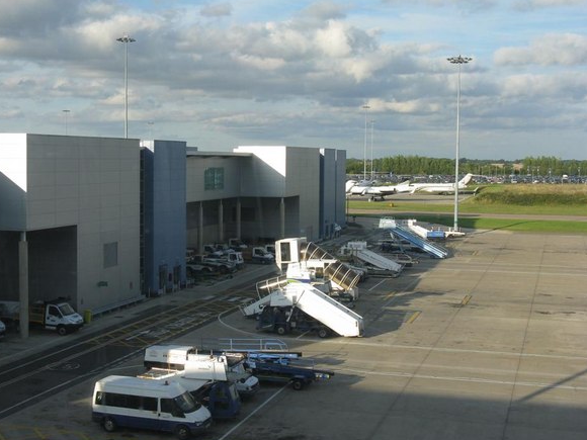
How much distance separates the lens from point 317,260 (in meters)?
57.0

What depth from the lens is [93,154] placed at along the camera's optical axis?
47.7m

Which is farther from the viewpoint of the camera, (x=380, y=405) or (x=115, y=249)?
(x=115, y=249)

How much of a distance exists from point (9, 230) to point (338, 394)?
20682 millimetres

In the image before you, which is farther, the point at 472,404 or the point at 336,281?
the point at 336,281

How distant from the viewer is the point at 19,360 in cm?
3703

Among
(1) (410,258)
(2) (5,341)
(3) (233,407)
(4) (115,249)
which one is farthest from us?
(1) (410,258)

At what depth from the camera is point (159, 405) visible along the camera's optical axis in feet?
86.3

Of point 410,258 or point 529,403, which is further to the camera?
point 410,258

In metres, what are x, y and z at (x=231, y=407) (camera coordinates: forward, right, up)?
(27.77, -2.28, -6.86)

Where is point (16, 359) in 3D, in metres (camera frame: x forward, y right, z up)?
(37.18, -13.62, -6.87)

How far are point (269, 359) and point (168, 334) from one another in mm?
10938

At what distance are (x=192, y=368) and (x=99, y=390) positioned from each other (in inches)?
195

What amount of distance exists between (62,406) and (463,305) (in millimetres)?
31271

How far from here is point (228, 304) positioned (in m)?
53.0

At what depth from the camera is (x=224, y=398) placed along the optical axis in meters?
27.9

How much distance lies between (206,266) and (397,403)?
3822 cm

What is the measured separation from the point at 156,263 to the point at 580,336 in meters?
29.3

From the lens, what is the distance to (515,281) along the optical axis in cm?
6392

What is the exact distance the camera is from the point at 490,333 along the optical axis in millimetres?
44047

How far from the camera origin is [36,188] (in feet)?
137

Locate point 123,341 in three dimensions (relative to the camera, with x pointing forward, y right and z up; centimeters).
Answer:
(4127, -924, -662)

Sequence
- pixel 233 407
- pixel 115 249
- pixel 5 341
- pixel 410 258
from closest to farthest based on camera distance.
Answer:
pixel 233 407
pixel 5 341
pixel 115 249
pixel 410 258
